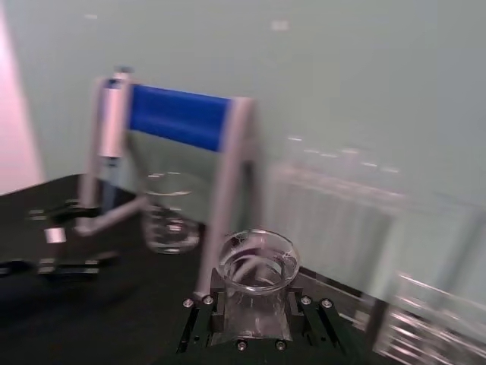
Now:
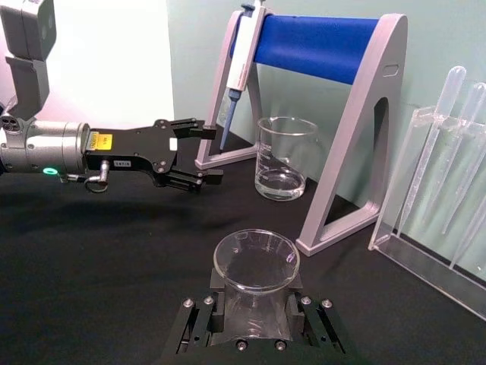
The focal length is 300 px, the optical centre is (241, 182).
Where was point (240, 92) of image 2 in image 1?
[118, 158]
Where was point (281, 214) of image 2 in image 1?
[179, 269]
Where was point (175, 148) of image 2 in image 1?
[58, 239]
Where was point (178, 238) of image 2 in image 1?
[77, 328]
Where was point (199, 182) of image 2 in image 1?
[93, 270]
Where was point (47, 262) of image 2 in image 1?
out of view
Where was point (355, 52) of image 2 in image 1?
[217, 125]
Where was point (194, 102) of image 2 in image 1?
[61, 156]
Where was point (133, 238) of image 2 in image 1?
[18, 347]
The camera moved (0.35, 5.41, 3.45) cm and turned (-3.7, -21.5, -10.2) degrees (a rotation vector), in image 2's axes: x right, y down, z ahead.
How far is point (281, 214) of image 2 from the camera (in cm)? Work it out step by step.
In image 1: (179, 269)
Lens distortion: small
Corrected for the turn = (179, 269) rotated by (3.7, 21.5, 10.2) degrees = (280, 245)
Shift in y = 245 - 214 = 31 px
Pixels from centre = 245 - 182 = 63 px
Depth = (focal length × move down - pixels from centre × move ahead) / shift = (300 × 5.41 - 63 × 3.45) / 31 = (1623 - 217.35) / 31 = 1405.65 / 31 = 45.3 cm
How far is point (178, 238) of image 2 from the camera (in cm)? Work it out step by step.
In image 1: (77, 328)
Lens distortion: small
Corrected for the turn = (77, 328) rotated by (3.7, 21.5, 10.2) degrees = (188, 271)
Shift in y = 271 - 238 = 33 px
Pixels from centre = 271 - 182 = 89 px
Depth = (focal length × move down - pixels from centre × move ahead) / shift = (300 × 5.41 - 89 × 3.45) / 33 = (1623 - 307.05) / 33 = 1315.95 / 33 = 39.9 cm
